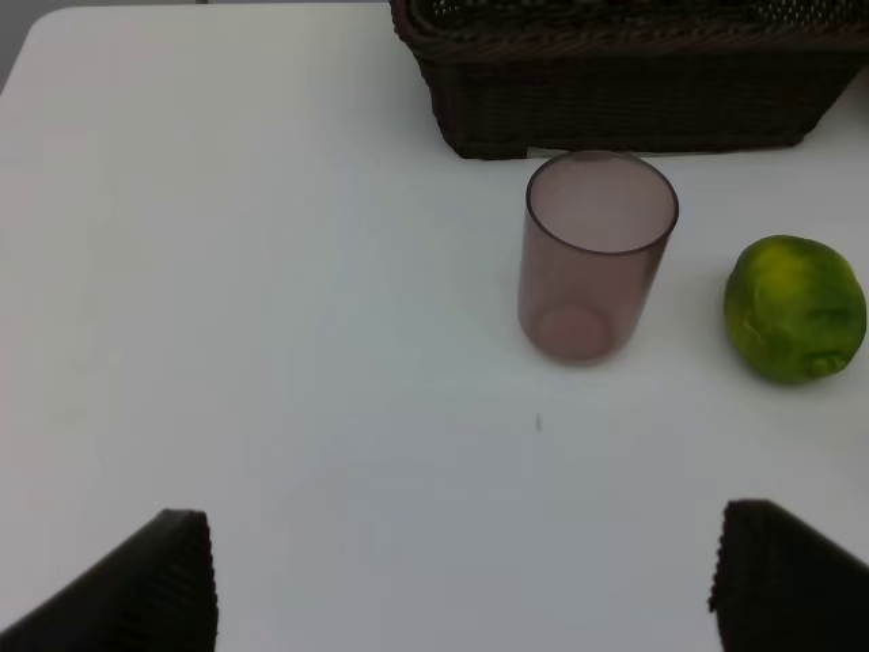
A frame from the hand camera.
From the camera's view, the space between the green fruit at (794, 302) and the mauve cup lies on which side of the mauve cup, left or right?
(A) right
(B) left
Answer:
(A) right
Which direction, left or right from the camera's perspective, does the green fruit at (794, 302) travel if someone pushes it directly toward the mauve cup?
(A) left
(B) right
Answer:
(A) left
